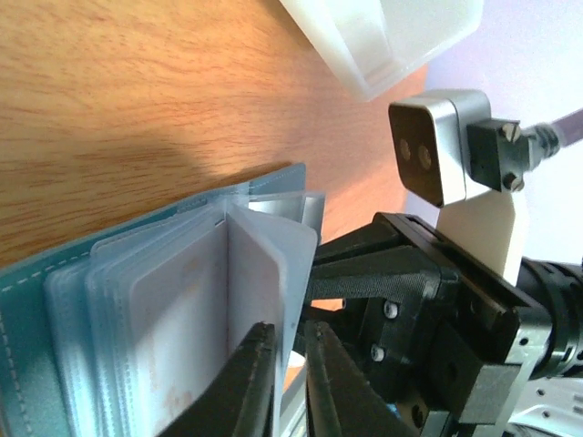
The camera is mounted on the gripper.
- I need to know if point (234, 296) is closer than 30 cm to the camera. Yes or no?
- yes
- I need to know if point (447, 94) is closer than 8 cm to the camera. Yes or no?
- no
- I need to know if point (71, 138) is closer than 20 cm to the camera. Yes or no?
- yes
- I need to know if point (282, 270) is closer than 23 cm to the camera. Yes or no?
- yes
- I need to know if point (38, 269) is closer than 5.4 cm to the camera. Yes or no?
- no
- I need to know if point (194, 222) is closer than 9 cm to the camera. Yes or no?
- no
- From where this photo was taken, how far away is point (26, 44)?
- around 7.4 cm
